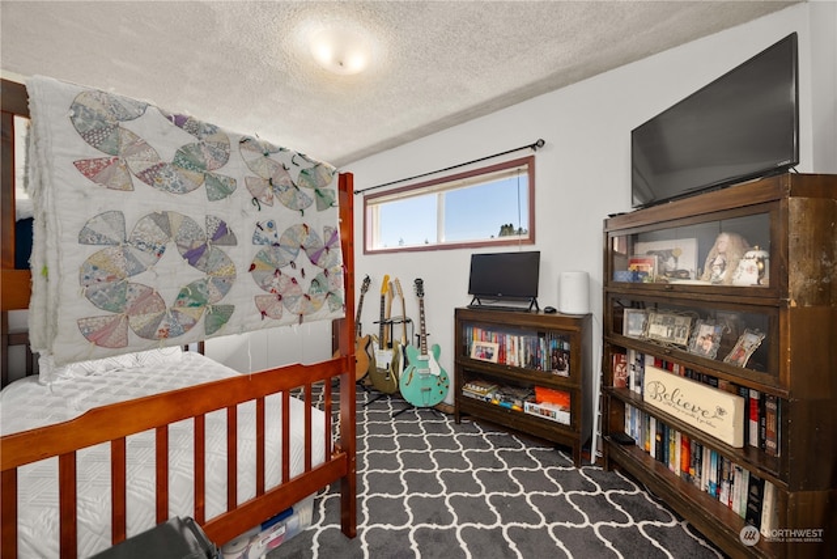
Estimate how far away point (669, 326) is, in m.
1.660
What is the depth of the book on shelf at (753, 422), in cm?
130.8
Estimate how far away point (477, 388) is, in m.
2.557
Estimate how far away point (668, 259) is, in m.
1.646
